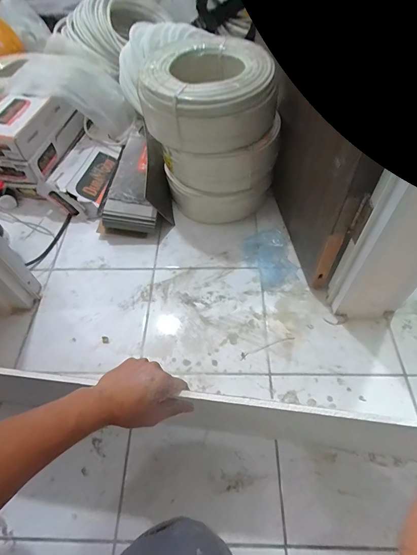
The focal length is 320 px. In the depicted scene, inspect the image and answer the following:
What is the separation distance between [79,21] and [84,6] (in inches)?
1.93

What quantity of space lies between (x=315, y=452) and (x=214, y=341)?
0.311 metres

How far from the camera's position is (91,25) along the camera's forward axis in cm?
109.8

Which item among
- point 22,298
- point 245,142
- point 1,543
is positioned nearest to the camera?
point 1,543

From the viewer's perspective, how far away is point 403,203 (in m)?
0.513

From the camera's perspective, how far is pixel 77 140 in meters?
1.121

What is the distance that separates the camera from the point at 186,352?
76.7 centimetres

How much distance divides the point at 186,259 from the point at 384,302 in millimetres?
509

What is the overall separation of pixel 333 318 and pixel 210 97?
592 mm

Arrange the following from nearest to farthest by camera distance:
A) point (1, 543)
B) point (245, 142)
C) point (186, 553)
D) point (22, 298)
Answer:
point (186, 553), point (1, 543), point (245, 142), point (22, 298)

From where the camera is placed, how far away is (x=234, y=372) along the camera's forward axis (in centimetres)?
73.5

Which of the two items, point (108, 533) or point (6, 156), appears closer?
point (108, 533)

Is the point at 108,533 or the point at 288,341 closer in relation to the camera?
the point at 108,533

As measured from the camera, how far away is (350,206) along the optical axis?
61.3 cm

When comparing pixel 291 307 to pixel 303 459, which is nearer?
pixel 303 459

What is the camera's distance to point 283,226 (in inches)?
38.58

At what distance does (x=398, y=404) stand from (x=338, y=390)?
0.408ft

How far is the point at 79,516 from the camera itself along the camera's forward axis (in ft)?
1.939

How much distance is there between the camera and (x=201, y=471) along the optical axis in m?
0.625

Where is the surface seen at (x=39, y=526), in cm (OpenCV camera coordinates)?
(-31.0, 45.7, 58.5)

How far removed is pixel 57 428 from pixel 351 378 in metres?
0.610

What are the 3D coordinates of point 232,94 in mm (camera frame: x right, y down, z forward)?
(53, -410, 715)

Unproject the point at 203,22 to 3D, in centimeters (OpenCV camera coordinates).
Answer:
(-1.9, -103.1, 128.7)
